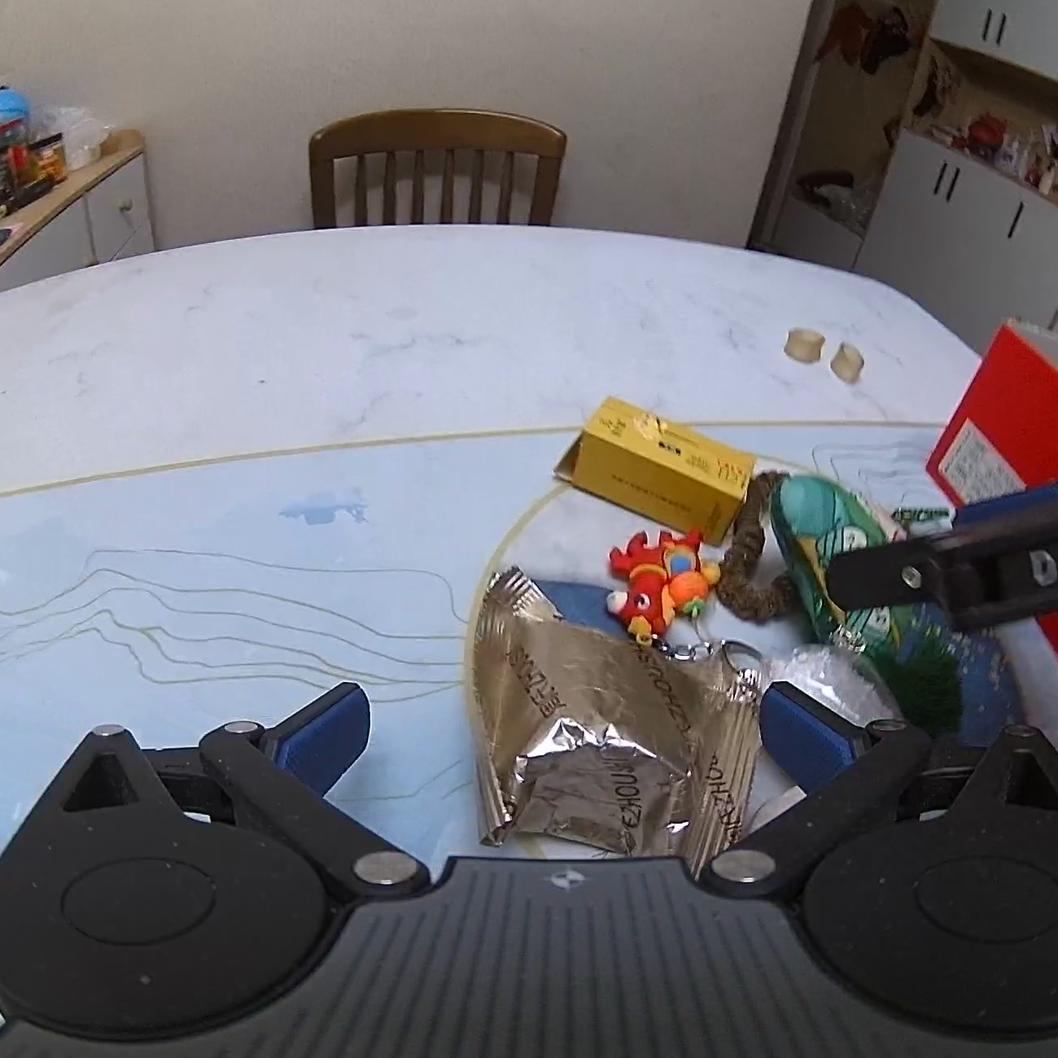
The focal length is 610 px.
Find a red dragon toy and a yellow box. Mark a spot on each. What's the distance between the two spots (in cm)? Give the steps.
Red dragon toy: at (669, 582), depth ≈ 22.4 cm
Yellow box: at (637, 461), depth ≈ 24.4 cm
Offset across the image ≈ 4.8 cm
Depth offset = 24.4 - 22.4 = 2.0 cm
Total distance = √(offset across the image² + depth offset²) = √(4.8² + 2.0²) = 5.2 cm
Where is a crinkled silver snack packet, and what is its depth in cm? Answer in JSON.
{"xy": [605, 744], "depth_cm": 13.2}
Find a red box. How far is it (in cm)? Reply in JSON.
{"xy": [1044, 409], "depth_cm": 23.9}
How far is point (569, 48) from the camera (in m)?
0.86
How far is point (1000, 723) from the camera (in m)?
0.21
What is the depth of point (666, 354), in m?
0.37
